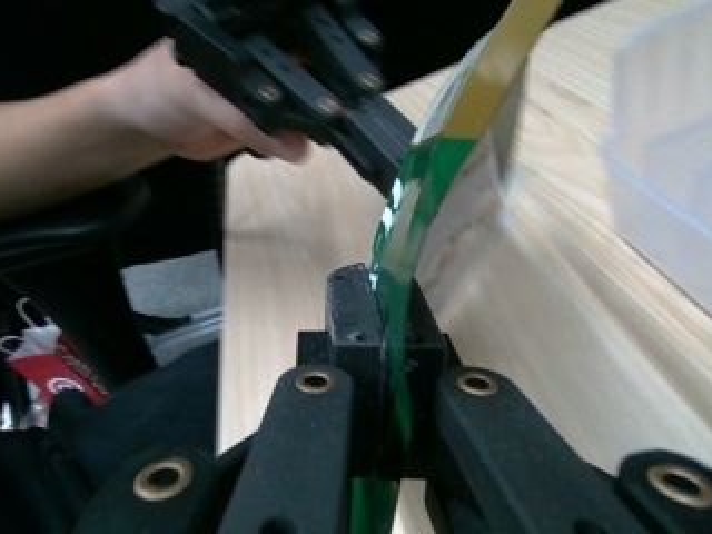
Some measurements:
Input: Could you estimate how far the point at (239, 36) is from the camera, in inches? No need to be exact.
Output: 7
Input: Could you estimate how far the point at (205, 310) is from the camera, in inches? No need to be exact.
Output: 55
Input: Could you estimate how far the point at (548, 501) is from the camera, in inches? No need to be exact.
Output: 2
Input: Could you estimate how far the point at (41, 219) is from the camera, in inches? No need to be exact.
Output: 14
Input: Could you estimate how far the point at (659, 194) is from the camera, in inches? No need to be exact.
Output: 8
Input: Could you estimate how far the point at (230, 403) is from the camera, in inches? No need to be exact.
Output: 10
